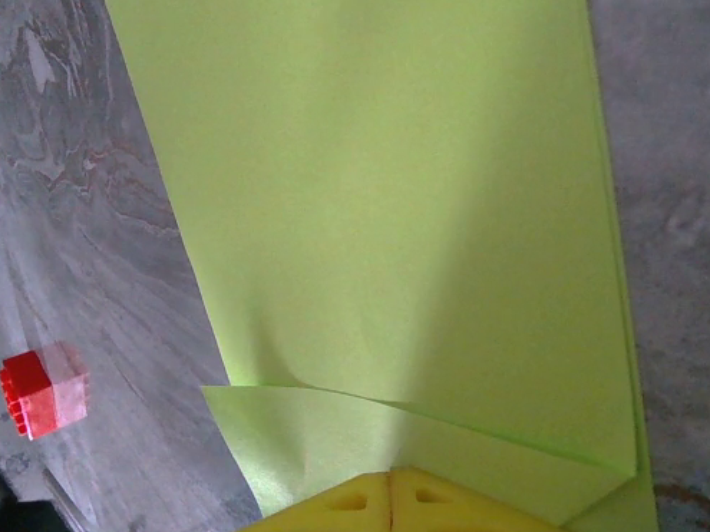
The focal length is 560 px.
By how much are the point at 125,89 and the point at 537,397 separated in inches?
4.49

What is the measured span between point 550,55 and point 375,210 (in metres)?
0.032

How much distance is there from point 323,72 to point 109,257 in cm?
13.0

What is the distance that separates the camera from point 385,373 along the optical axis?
87 millimetres

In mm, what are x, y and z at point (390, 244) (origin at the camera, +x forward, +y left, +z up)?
(78, -5, 3)

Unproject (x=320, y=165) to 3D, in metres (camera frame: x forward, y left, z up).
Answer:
(0.085, 0.005, 0.015)

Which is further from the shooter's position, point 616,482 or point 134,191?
point 134,191

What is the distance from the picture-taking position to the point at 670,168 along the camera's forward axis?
0.046m

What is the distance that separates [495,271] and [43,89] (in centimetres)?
17.3

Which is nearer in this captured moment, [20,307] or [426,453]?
[426,453]

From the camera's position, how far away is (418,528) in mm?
70

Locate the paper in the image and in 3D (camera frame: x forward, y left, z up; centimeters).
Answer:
(386, 188), at (7.5, -0.4, 1.0)

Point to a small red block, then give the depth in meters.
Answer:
[40, 392], 0.371 meters

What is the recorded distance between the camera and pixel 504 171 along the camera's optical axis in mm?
60

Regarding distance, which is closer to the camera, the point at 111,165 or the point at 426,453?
the point at 426,453

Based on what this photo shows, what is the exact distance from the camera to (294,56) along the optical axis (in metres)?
0.083

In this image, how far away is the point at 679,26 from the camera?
0.141 feet

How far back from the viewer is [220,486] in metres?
0.169

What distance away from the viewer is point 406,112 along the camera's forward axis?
0.226 feet
